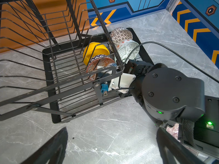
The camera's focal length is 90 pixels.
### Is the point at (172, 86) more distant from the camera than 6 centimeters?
Yes.

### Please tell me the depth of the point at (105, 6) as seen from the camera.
About 47.2 centimeters.

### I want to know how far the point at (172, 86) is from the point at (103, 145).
They're about 31.6 centimeters apart.

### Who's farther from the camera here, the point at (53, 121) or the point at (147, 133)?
It would be the point at (147, 133).

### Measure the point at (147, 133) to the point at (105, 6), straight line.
Roughly 59.3 centimeters.

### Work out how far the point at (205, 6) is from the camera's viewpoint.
That's 48.0 centimeters.

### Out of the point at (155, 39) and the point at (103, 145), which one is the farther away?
It's the point at (155, 39).

